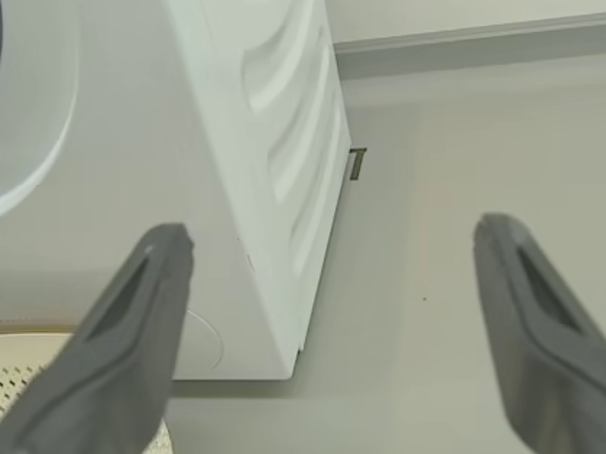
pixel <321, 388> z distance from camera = 68 centimeters
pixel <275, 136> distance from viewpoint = 63 centimeters
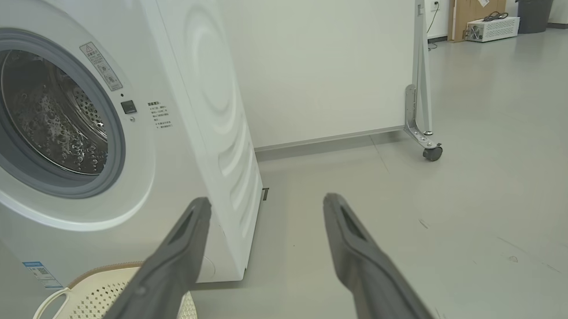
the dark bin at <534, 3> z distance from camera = 240 centimeters
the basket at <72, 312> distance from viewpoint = 54 centimeters
